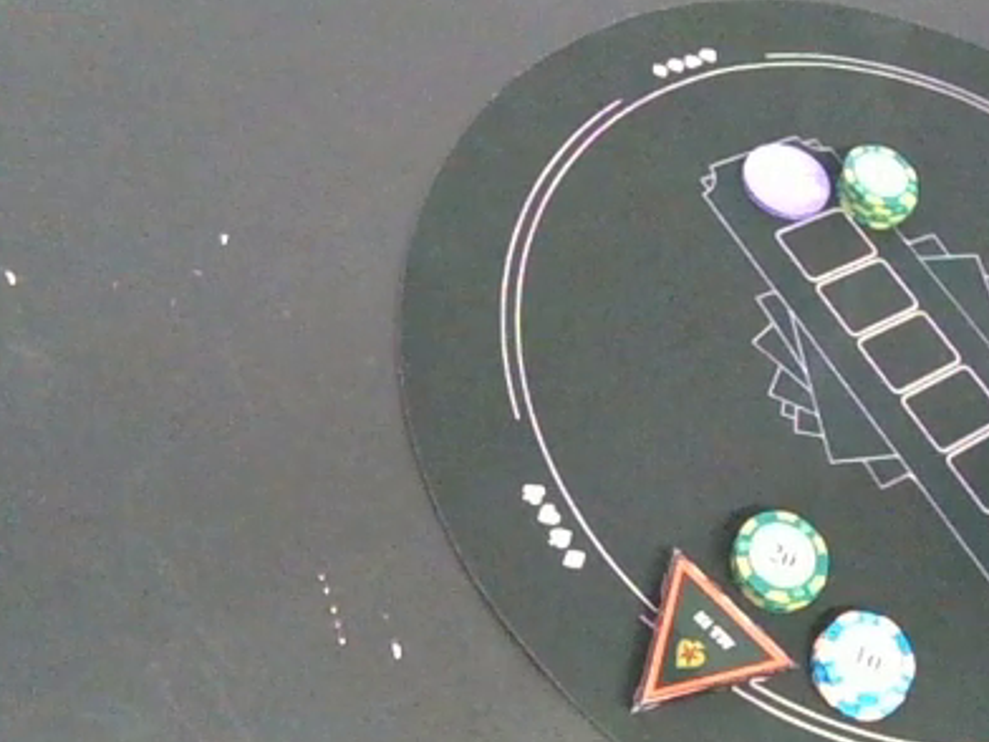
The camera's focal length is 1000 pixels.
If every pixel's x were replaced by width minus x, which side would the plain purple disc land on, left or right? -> left
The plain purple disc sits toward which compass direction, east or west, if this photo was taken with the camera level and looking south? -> west
